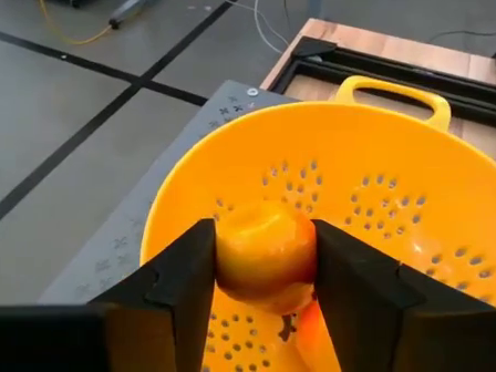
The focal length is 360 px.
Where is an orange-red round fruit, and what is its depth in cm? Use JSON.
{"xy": [266, 239], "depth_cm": 8.3}
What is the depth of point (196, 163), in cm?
15.6
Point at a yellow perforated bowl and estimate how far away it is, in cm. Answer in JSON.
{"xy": [369, 167], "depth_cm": 18.3}
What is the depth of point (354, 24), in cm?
231.9
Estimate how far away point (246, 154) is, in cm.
17.4
